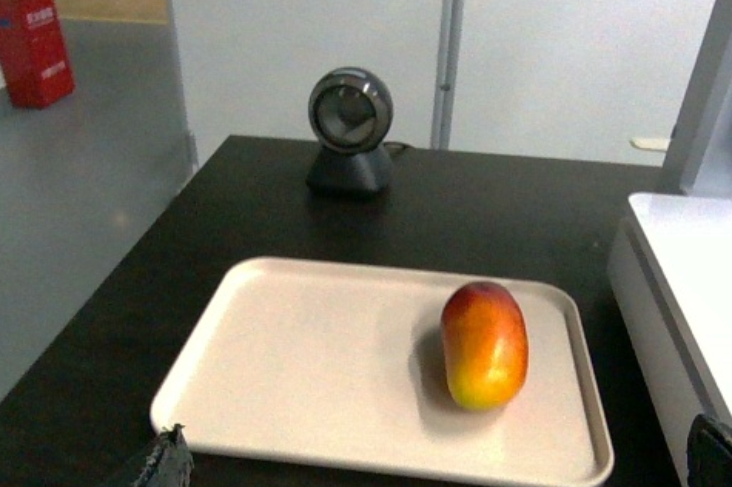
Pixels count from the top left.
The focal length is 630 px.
Query: Were the mango exchanged with an item placed at the very middle of the picture, in which direction, right or left, would the item be carried?
[A] left [B] right
Result: B
Query: Taking x to grow rightward, would the offset dx = x_object - x_centre for the mango be negative or positive?
[A] positive [B] negative
Result: A
